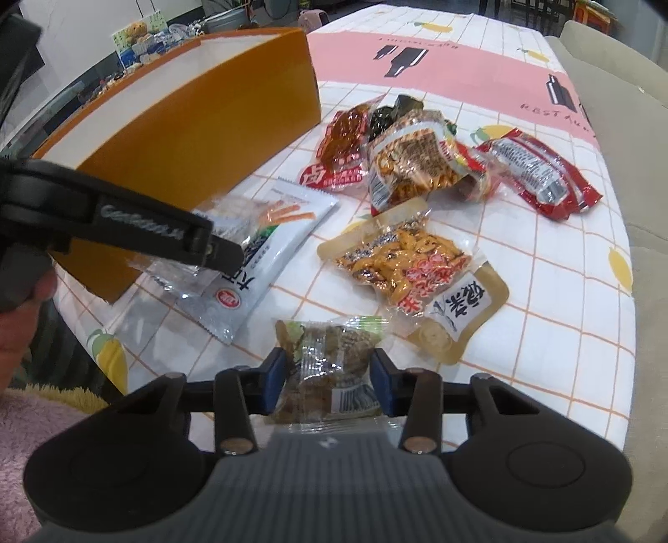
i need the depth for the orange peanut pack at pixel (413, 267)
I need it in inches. around 8.2in
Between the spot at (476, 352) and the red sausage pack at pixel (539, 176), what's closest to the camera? the spot at (476, 352)
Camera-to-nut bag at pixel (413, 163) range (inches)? around 9.2in
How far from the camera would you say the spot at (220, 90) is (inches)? around 9.3in
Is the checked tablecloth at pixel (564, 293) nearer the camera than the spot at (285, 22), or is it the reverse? the checked tablecloth at pixel (564, 293)
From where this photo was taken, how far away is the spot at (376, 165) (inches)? around 9.7in
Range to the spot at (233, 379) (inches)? around 3.4in
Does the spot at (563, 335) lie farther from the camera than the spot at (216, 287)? nope
